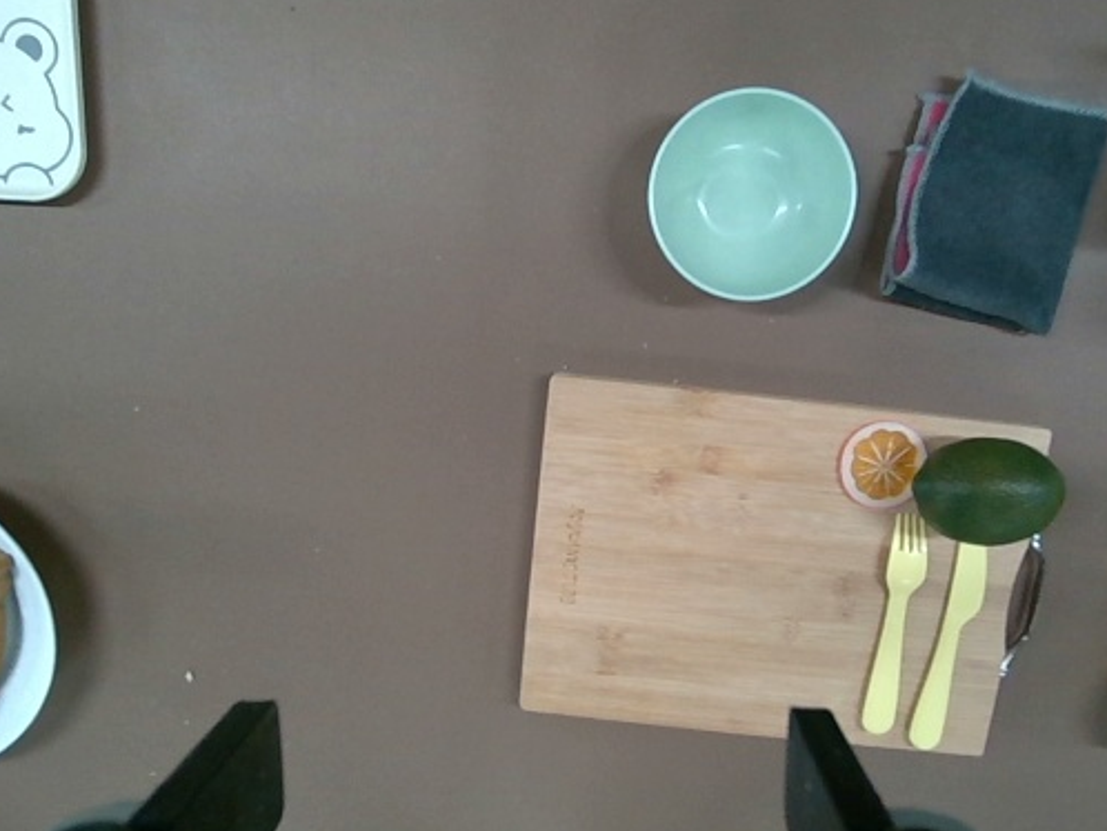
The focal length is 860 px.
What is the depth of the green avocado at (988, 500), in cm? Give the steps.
True span ≈ 6.4 cm
Opposite edges: (988, 438), (988, 545)
Span in pixels = 545 - 438 = 107 px
Distance = focal length * true span / span in pixels = 860 * 6.4 / 107 = 51.4 cm
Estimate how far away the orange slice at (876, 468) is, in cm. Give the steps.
True span ≈ 5.8 cm
Opposite edges: (863, 505), (895, 422)
Span in pixels = sqrt((895 - 863)^2 + (505 - 422)^2) = 89 px
Distance = focal length * true span / span in pixels = 860 * 5.8 / 89 = 56.0 cm
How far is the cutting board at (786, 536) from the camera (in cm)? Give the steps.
True span ≈ 23.5 cm
Opposite edges: (765, 734), (801, 400)
Span in pixels = sqrt((801 - 765)^2 + (734 - 400)^2) = 336 px
Distance = focal length * true span / span in pixels = 860 * 23.5 / 336 = 60.1 cm
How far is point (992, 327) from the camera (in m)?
0.56
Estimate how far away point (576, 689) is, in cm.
59.3
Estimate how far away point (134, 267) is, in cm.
56.1
